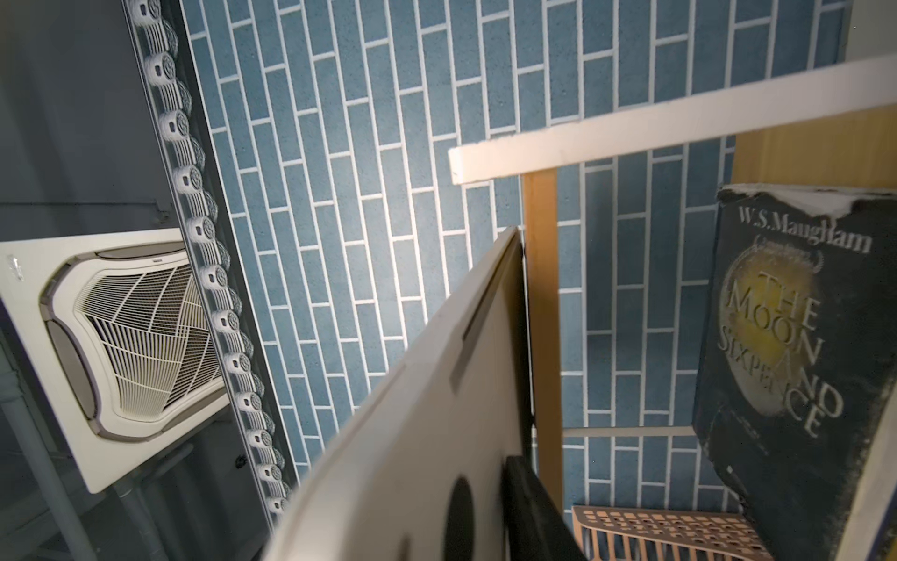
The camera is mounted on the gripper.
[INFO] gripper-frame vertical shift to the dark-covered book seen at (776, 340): 0.03 metres down
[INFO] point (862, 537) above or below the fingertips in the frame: below
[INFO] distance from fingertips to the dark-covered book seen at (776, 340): 0.23 metres
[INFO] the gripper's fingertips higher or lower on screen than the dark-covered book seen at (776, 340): lower
